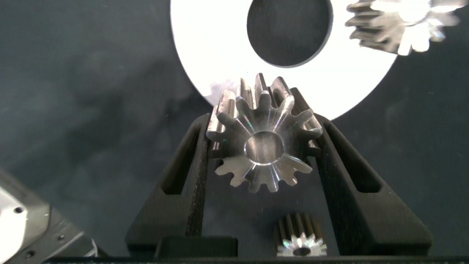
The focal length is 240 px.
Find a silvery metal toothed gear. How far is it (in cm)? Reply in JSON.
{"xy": [262, 132], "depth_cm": 9.9}
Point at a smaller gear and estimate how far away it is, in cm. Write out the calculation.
Pixel: (297, 230)
Endpoints: (274, 234), (322, 234)
Apparent size = 322 − 274 = 48 px
True size ≈ 4.0 cm
Depth = focal length × true size ÷ apparent size = 240 × 4.0 ÷ 48 = 20.0 cm
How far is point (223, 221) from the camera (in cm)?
21.3
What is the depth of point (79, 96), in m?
0.164
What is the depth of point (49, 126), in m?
0.175
